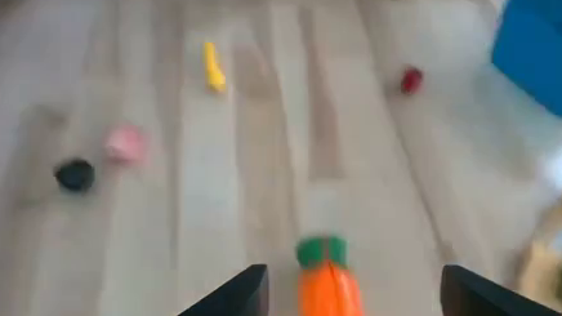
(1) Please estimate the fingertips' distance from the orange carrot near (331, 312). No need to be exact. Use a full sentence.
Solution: The orange carrot near (331, 312) sits 0.14 meters from the gripper's fingertips.
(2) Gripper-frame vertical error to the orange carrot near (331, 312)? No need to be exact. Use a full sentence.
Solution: The up/down offset of the orange carrot near (331, 312) from the tool axis, in the tool frame, is 0.08 meters down.
